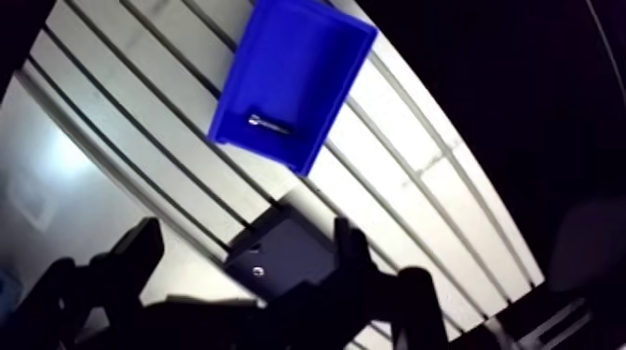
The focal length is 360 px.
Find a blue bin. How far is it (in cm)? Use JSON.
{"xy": [305, 47], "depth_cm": 34.9}
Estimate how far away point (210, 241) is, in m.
0.47
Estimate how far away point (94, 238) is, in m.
0.46
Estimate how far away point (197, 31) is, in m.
0.34
